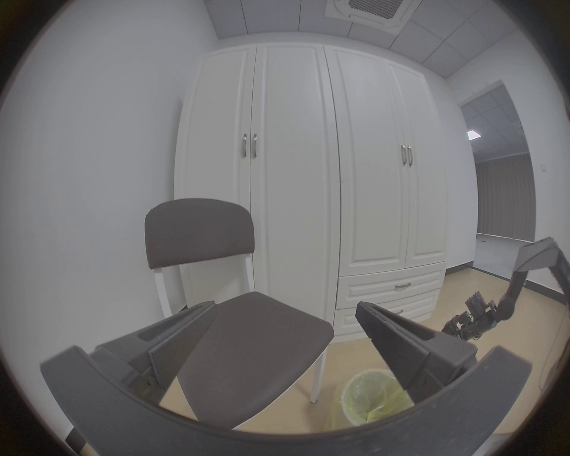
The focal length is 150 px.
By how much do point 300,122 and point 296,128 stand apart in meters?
0.04

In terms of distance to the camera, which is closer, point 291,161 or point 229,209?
point 229,209

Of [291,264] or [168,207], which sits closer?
[168,207]

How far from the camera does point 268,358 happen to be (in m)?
0.27

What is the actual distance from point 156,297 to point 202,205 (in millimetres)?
713

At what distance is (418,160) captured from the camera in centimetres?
63.2

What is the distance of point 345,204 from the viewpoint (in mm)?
661

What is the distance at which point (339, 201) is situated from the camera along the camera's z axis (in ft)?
2.16

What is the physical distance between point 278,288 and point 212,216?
44.0 centimetres

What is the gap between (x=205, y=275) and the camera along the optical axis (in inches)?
27.14

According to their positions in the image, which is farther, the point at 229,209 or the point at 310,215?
the point at 310,215

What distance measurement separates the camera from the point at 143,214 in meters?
0.65

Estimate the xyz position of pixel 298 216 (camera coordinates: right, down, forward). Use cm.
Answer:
(6.0, -5.4, 66.5)

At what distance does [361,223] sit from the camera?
2.199ft

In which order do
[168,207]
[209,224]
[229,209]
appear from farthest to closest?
1. [229,209]
2. [209,224]
3. [168,207]

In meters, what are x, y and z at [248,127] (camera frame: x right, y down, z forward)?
(-0.164, -0.466, 0.621)

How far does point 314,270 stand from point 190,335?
67.3 cm

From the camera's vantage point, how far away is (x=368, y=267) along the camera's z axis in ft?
2.27

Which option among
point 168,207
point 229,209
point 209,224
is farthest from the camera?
point 229,209

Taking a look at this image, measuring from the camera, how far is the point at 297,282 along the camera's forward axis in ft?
2.29

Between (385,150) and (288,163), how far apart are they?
49.7 centimetres

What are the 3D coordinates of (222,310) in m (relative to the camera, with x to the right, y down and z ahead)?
(-0.204, 0.269, 0.451)

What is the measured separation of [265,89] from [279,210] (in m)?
0.61
